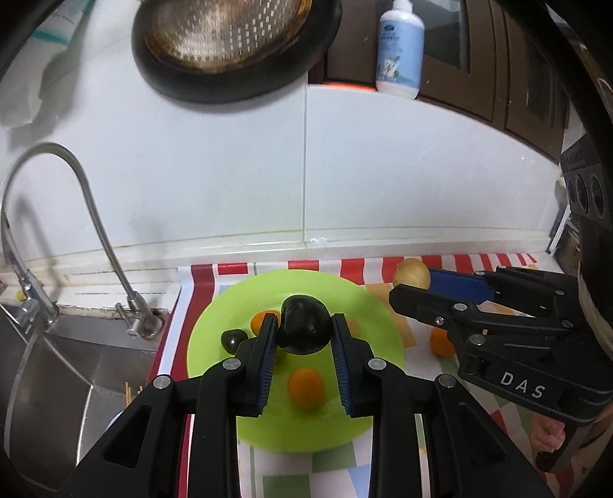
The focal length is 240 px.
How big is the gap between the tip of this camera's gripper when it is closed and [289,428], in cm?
10.6

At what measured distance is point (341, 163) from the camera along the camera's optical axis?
26.1 cm

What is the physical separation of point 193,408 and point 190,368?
0.505 ft

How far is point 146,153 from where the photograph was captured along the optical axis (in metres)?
0.215

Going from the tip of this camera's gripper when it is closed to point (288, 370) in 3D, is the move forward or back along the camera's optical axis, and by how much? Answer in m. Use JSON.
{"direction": "forward", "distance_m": 0.081}

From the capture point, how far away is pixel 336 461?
140 mm

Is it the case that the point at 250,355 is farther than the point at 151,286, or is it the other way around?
the point at 151,286

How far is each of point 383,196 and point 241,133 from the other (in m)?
0.196

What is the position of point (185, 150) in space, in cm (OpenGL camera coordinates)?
(-13.6, 12.6, -22.5)

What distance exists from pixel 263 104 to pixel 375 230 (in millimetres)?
223

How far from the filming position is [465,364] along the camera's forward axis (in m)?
0.072

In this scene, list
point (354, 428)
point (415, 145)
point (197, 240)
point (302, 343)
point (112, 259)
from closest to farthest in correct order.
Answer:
point (302, 343)
point (354, 428)
point (112, 259)
point (415, 145)
point (197, 240)

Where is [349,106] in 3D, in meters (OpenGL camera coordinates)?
(0.051, 0.172, -0.219)

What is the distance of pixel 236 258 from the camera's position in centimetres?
30.5

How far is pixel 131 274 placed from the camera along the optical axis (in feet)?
0.967

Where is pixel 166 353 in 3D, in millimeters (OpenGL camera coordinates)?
(-155, -106, -219)

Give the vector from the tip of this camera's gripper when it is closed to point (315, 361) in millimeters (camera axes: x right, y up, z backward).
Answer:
(12, -66, -90)

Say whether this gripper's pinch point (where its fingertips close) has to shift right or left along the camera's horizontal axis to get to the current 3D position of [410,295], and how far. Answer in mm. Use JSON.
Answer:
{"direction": "right", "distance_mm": 60}

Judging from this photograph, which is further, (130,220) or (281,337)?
(130,220)

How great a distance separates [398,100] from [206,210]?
273mm

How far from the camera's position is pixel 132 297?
22.3 cm

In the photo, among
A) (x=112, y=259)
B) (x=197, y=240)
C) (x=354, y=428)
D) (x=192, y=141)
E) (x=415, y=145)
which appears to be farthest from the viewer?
(x=197, y=240)

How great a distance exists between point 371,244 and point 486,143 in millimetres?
256

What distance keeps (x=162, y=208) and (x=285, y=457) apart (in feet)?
1.016

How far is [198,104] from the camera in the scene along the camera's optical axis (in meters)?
0.195

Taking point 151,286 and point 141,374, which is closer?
point 141,374

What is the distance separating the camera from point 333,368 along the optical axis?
213mm
